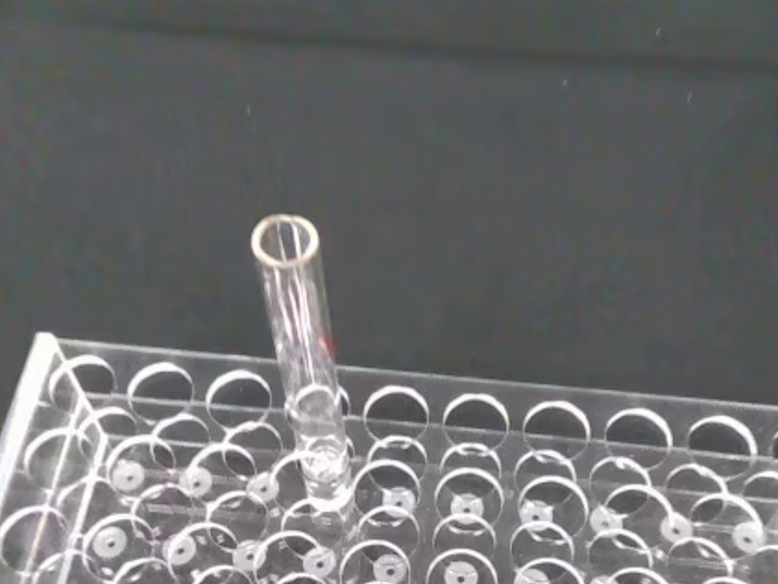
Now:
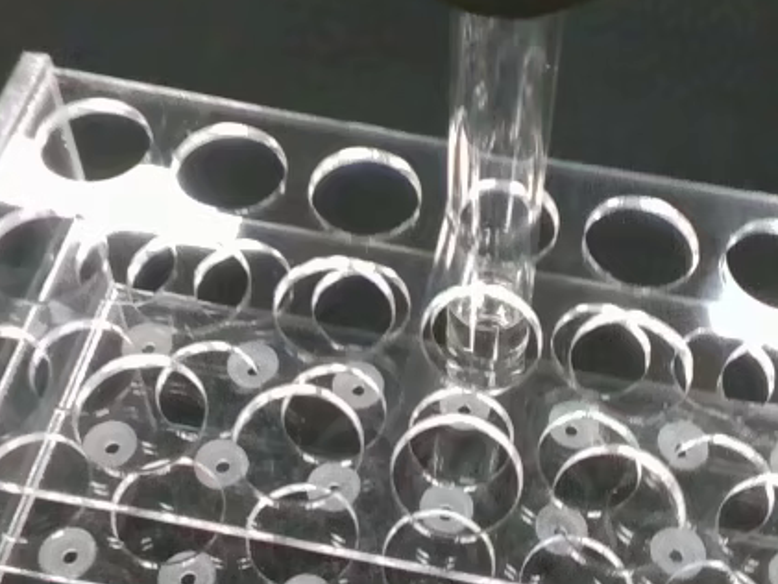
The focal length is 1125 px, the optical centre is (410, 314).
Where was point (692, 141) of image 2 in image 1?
[482, 291]
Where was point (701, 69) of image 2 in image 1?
[490, 235]
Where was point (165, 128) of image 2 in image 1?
[123, 370]
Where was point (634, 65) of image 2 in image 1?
[445, 237]
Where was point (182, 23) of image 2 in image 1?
[134, 237]
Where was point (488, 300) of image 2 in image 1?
[315, 452]
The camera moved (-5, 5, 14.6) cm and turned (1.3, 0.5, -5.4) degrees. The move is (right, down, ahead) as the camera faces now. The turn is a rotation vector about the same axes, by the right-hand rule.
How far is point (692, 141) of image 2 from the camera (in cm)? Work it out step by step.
Same point in image 1: (482, 291)
Lens distortion: small
Corrected for the turn = (482, 291) rotated by (-1.3, -0.5, 5.4) degrees = (473, 323)
Disparity in x = 473 − 692 = -219 px
Pixels from centre = 473 − 410 = 63 px
Depth = (focal length × move right − pixels from centre × move ahead) / disparity = (1125 × (-5) − 63 × 14.6) / (-219) = (-5625 − 919.8) / (-219) = -6544.8 / (-219) = 29.9 cm
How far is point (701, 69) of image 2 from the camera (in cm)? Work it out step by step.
Same point in image 1: (490, 235)
Lens distortion: small
Corrected for the turn = (490, 235) rotated by (-1.3, -0.5, 5.4) degrees = (486, 268)
Disparity in x = 486 − 701 = -215 px
Pixels from centre = 486 − 410 = 76 px
Depth = (focal length × move right − pixels from centre × move ahead) / disparity = (1125 × (-5) − 76 × 14.6) / (-215) = (-5625 − 1109.6) / (-215) = -6734.6 / (-215) = 31.3 cm
